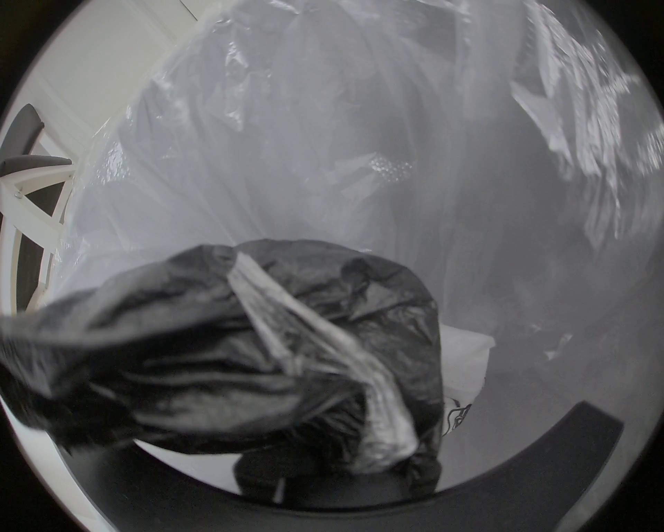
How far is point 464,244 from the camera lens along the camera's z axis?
18.6cm

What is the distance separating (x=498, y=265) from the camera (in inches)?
6.49

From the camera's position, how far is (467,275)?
17.2cm

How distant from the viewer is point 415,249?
0.20 meters

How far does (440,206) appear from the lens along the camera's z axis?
0.20 meters

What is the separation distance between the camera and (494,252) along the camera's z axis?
16.9 cm

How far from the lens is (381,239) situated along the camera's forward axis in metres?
0.21

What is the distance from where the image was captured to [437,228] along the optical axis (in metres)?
0.20
